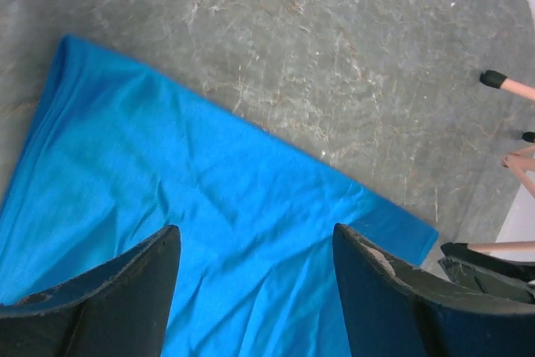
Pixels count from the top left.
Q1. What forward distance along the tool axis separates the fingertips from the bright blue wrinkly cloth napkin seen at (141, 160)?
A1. 5.9 cm.

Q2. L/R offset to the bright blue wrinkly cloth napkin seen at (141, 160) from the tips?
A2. Left by 6.6 cm.

